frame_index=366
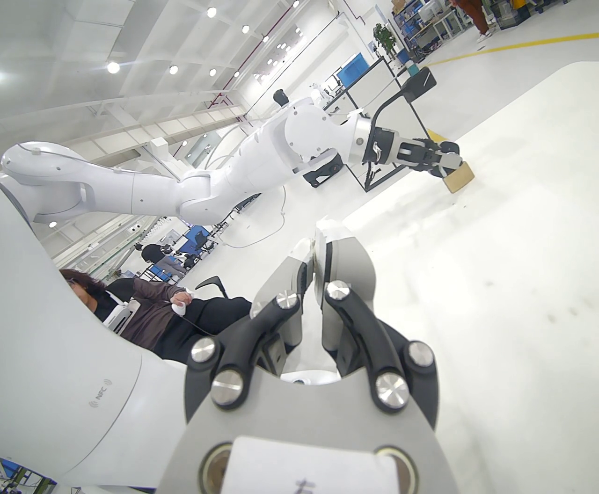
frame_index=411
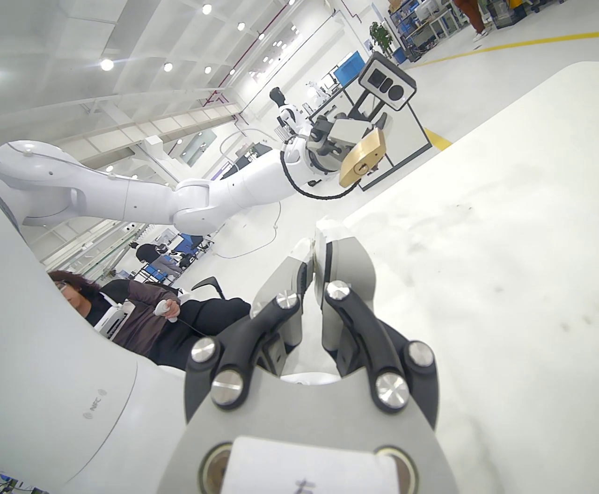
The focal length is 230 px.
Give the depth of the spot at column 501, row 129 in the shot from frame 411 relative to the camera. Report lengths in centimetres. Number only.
40.2
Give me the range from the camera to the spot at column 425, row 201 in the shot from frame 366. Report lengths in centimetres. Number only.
42.3
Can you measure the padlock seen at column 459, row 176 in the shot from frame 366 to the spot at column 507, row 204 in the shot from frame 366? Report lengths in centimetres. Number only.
9.9
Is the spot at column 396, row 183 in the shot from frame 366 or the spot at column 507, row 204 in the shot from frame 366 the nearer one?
spot at column 507, row 204 in the shot from frame 366
